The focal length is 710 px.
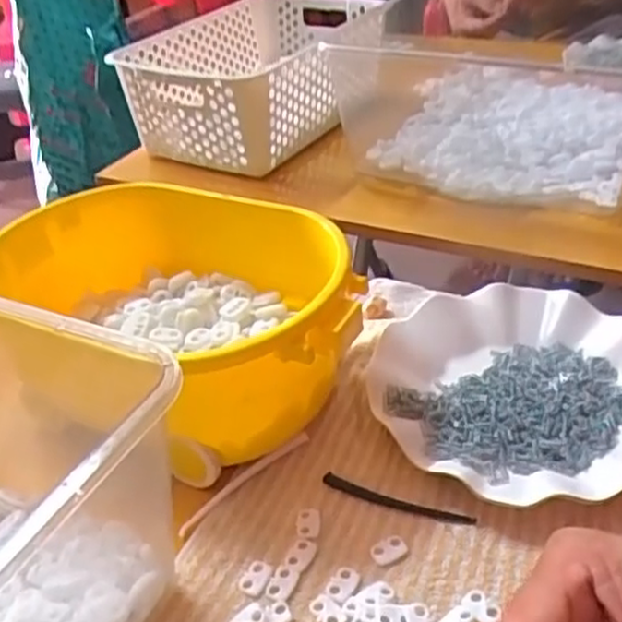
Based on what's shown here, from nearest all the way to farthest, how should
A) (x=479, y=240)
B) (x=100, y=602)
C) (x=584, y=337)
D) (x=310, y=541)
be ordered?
(x=100, y=602), (x=310, y=541), (x=584, y=337), (x=479, y=240)

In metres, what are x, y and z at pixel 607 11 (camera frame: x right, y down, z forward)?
(0.522, -0.527, 1.256)

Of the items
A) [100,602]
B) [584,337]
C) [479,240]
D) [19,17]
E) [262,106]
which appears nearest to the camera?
[100,602]

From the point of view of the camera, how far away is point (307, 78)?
2.451 feet

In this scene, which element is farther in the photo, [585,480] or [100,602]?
[585,480]

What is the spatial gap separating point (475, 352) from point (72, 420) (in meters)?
0.267

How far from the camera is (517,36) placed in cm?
122.8

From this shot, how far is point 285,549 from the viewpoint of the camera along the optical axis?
37.8 centimetres

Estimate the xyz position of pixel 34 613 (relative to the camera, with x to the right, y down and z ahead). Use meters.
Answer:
(-0.125, 0.137, 0.324)

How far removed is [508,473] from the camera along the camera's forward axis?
387mm

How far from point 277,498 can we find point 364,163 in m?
0.411

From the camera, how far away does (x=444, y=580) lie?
1.151ft

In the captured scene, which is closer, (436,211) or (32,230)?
(32,230)

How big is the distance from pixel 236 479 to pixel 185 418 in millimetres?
61

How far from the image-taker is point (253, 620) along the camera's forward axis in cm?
34.1

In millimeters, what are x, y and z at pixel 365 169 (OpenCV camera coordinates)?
(55, -141, 711)

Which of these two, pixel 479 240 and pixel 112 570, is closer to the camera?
pixel 112 570

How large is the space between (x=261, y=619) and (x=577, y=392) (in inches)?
8.91

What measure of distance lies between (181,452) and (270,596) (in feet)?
0.311

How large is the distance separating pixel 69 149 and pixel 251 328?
1.072 m

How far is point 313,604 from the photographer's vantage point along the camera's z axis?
1.140 feet

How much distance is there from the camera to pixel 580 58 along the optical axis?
3.148ft

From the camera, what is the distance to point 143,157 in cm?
81.0
